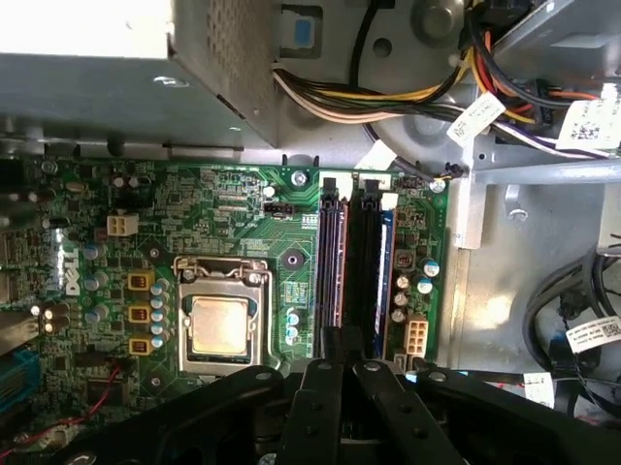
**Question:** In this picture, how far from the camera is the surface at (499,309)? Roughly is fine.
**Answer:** 226 millimetres.

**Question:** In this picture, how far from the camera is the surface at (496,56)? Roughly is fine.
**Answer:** 155 millimetres.

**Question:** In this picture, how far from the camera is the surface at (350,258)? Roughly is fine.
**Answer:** 195 millimetres.

